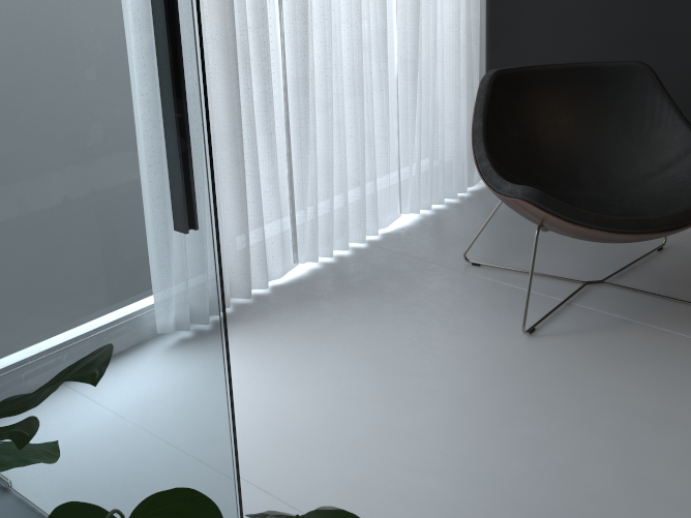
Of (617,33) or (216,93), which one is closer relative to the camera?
(216,93)

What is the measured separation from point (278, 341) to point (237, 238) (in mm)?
396

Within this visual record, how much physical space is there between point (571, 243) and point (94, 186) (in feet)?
8.36

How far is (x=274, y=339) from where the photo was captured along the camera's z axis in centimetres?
285

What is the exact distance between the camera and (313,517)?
103cm

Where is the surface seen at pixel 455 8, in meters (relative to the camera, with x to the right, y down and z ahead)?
(0.44, -1.01, 3.60)

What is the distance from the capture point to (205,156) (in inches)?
52.4

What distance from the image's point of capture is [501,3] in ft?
12.4

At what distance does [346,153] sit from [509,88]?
627 mm

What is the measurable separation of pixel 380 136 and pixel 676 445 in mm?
1635

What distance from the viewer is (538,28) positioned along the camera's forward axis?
3692 millimetres

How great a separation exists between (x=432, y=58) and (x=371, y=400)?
1.60 metres

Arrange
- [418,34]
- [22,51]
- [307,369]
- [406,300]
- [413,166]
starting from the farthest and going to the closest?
[413,166], [418,34], [406,300], [307,369], [22,51]

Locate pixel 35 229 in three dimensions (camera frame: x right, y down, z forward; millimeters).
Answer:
(-391, -38, 1148)

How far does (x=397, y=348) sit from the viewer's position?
9.07ft

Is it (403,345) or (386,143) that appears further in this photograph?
(386,143)

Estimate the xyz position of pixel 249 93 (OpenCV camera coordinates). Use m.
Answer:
(-0.31, -0.53, 2.89)

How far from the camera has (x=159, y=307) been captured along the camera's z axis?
4.38 ft

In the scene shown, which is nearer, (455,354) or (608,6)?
(455,354)

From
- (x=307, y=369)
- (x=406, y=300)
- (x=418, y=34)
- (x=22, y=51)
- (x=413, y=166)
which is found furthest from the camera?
(x=413, y=166)

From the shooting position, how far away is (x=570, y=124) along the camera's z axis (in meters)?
3.21

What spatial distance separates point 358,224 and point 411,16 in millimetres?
820

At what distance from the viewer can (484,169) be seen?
9.51 feet
